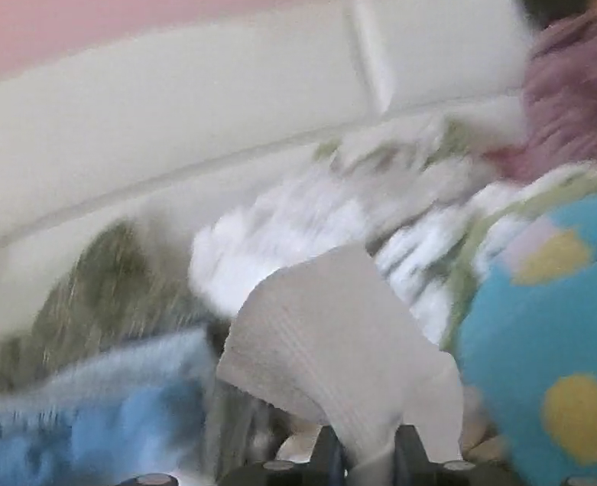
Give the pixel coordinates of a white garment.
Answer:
(331, 341)

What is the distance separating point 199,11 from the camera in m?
0.706

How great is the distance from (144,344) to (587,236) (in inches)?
15.32

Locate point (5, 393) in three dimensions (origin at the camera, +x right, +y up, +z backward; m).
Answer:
(-0.292, -0.137, -0.494)

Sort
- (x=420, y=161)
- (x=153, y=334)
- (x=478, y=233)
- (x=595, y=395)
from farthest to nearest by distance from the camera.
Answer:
(x=420, y=161), (x=478, y=233), (x=153, y=334), (x=595, y=395)

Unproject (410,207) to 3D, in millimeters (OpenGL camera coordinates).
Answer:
(125, 42, -633)

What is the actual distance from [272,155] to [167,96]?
0.160 m

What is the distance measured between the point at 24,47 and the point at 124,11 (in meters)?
0.133

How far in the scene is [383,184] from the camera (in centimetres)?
66.0

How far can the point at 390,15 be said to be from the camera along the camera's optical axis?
0.809 meters

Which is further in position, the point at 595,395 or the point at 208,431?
the point at 208,431

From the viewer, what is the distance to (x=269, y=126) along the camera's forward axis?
0.754m

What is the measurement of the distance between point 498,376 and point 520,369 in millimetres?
27

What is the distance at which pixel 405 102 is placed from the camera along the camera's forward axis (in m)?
0.835

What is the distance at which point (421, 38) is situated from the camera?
0.832 meters

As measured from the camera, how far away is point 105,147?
26.37 inches

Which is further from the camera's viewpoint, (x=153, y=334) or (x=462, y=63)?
(x=462, y=63)

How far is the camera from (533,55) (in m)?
0.821
